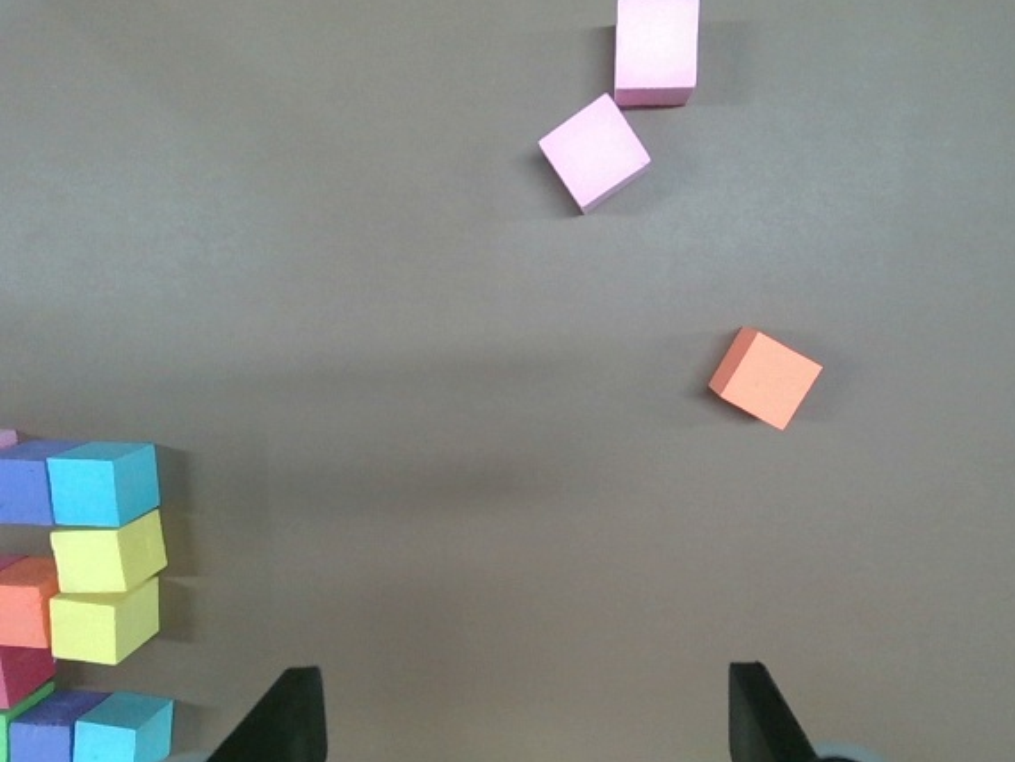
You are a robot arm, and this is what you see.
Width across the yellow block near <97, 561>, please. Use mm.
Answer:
59 mm
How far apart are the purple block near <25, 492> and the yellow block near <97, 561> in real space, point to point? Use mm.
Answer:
83 mm
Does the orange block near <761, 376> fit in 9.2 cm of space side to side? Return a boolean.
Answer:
true
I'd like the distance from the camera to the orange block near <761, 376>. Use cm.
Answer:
54.0 cm
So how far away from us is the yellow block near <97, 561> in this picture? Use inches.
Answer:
23.9 in
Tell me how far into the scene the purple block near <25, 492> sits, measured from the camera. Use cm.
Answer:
59.1 cm
